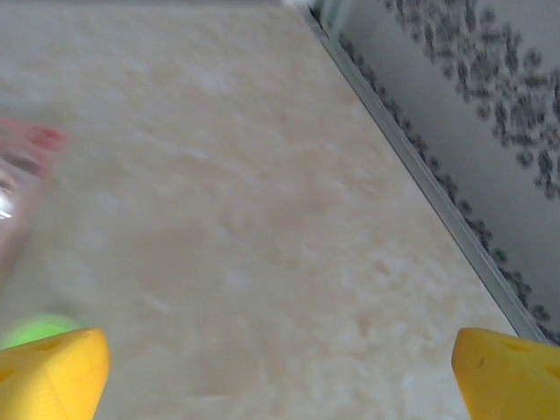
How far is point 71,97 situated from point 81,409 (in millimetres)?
275

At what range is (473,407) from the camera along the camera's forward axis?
85 mm

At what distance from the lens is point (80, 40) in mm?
324

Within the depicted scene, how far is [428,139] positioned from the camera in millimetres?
392

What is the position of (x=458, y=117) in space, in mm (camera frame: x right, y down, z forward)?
(181, -94, 354)

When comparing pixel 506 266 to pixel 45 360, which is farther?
pixel 506 266

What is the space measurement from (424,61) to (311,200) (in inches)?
8.81

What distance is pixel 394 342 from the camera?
235 millimetres

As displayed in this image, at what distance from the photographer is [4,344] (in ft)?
0.603

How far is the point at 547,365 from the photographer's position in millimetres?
69

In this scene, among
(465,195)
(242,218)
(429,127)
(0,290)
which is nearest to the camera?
(0,290)

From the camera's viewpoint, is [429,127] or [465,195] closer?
[465,195]

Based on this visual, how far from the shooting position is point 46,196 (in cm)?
23.4

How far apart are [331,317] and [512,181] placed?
0.215 metres

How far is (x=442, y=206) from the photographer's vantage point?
0.321 meters

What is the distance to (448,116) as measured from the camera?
363 mm

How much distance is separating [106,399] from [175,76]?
26.8 centimetres

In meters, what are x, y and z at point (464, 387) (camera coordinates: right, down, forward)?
(0.048, 0.046, 0.089)

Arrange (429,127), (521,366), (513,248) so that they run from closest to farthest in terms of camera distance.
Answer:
1. (521,366)
2. (513,248)
3. (429,127)

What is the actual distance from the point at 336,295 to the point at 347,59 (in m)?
0.312

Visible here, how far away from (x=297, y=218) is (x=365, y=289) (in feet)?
0.237

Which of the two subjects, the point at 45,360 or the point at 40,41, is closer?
the point at 45,360

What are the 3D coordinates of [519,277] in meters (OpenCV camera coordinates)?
(0.221, 0.063, 0.320)
